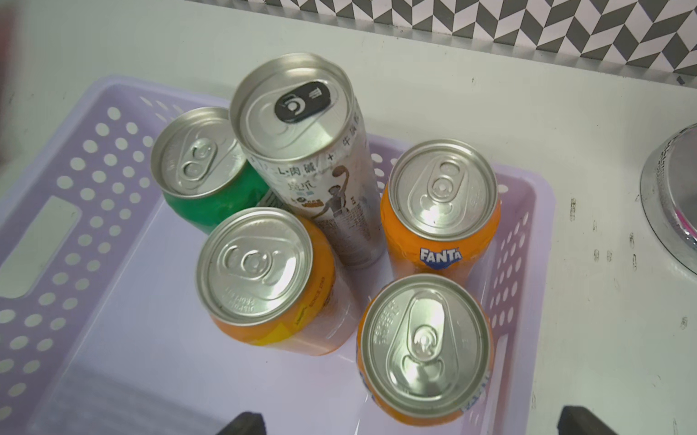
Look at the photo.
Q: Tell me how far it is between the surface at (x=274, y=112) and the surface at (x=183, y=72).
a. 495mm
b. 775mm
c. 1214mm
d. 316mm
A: d. 316mm
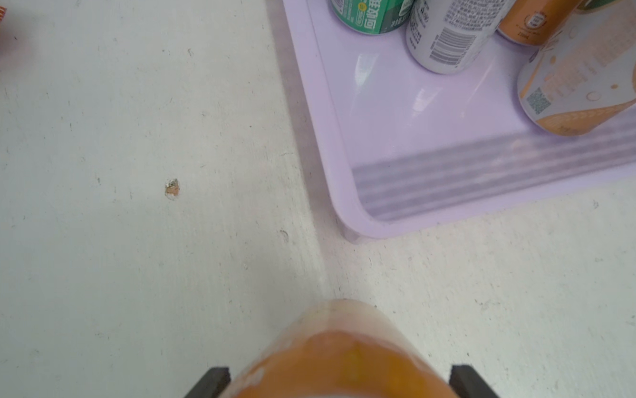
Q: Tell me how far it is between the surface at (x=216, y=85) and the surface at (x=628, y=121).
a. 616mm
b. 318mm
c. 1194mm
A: b. 318mm
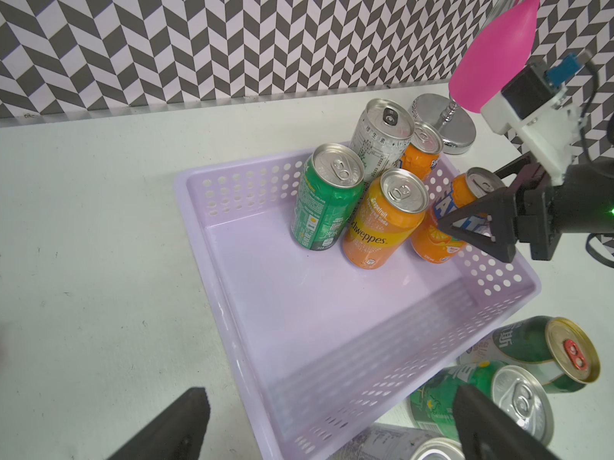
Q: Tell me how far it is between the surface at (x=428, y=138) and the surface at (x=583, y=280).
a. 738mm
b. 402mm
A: b. 402mm
